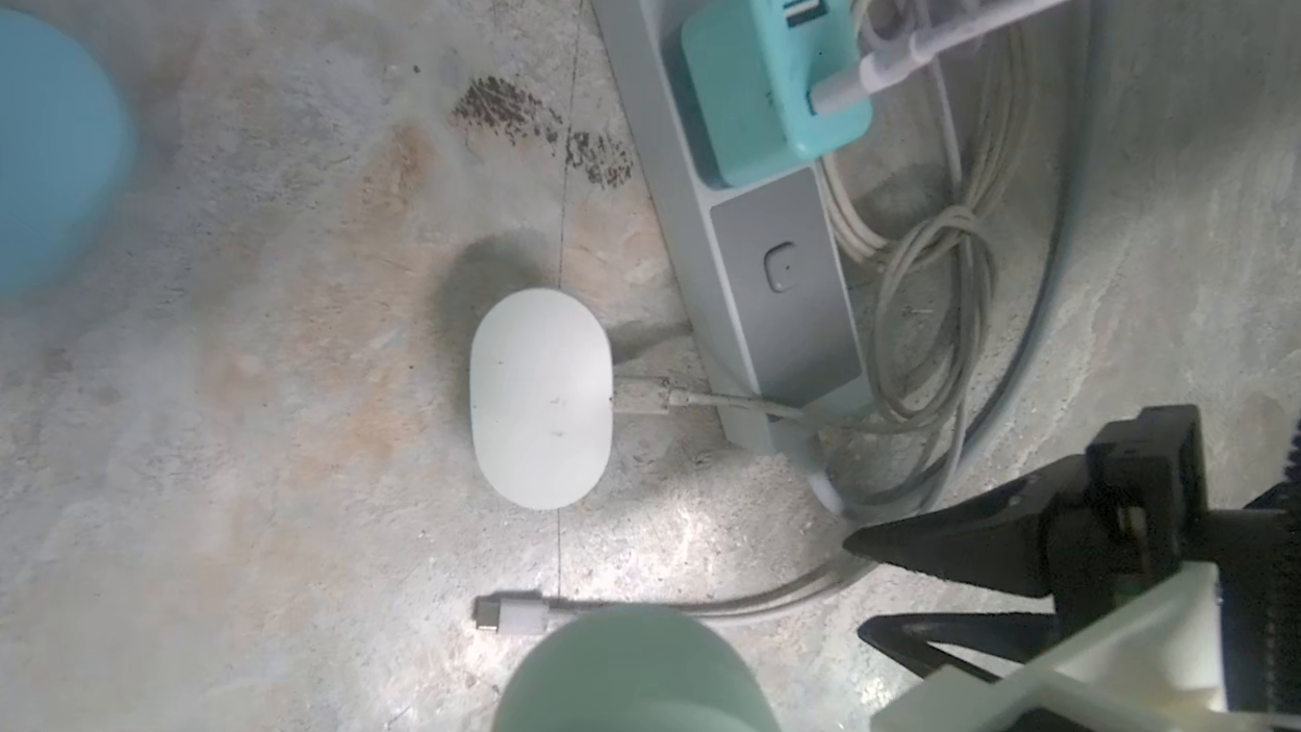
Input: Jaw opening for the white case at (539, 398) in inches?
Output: 1.6 inches.
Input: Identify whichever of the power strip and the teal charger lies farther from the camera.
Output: The power strip.
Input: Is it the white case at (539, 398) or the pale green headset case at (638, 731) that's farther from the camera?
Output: The white case.
